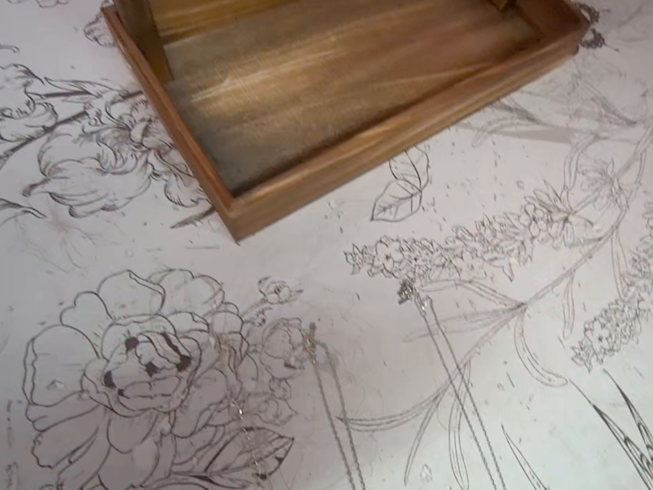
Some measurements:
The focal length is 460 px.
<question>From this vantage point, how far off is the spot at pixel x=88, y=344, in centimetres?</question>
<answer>It's about 26.6cm away.</answer>
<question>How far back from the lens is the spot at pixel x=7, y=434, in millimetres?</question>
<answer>Roughly 248mm.</answer>
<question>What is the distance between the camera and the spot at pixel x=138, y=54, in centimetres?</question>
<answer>The depth is 29.3cm.</answer>
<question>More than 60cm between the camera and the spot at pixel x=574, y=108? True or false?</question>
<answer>False.</answer>
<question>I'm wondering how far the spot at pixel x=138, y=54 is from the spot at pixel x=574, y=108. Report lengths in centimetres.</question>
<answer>Just about 30.8cm.</answer>
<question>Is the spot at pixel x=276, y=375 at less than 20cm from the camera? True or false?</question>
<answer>False.</answer>
